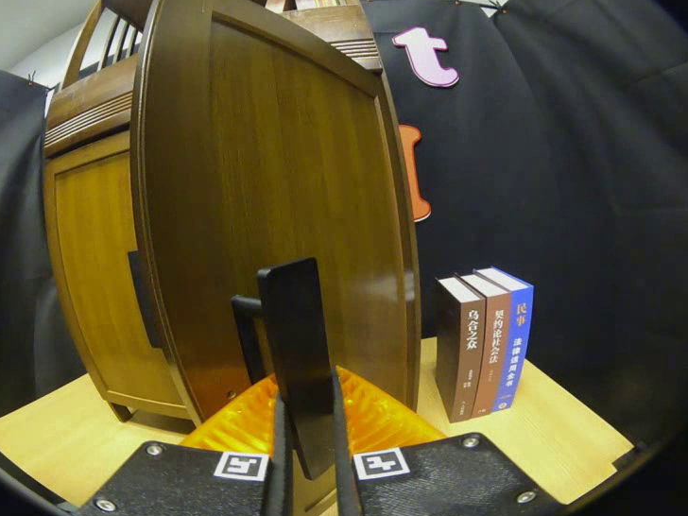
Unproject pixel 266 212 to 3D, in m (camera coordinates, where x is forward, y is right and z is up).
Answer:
(0.177, -0.047, 0.032)

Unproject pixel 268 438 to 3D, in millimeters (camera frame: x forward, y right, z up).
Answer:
(89, -24, -75)

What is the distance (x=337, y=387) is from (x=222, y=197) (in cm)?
12.5

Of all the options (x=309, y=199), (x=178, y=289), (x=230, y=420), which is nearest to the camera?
(x=230, y=420)

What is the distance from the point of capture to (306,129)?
210mm

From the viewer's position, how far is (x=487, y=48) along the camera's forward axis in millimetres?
734

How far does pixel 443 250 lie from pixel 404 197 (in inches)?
21.07

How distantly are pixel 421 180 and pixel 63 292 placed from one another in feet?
2.896

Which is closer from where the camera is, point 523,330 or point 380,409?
point 380,409

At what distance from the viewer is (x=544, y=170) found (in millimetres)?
773

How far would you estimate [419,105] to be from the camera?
76.3 centimetres

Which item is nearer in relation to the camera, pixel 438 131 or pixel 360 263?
pixel 360 263

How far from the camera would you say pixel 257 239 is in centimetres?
17.1

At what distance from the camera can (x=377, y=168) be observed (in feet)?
1.006

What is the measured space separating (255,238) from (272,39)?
0.179 meters

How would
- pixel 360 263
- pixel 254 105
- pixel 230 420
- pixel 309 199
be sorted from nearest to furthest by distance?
pixel 230 420 < pixel 254 105 < pixel 309 199 < pixel 360 263

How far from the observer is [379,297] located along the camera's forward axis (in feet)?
0.993

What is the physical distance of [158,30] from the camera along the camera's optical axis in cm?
9.3

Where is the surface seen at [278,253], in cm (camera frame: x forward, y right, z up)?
(18.5, -4.1, 0.3)

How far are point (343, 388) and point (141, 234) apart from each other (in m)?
0.125

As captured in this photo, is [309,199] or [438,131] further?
[438,131]

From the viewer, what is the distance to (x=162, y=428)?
445 mm

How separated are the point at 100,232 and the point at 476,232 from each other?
2.918 feet
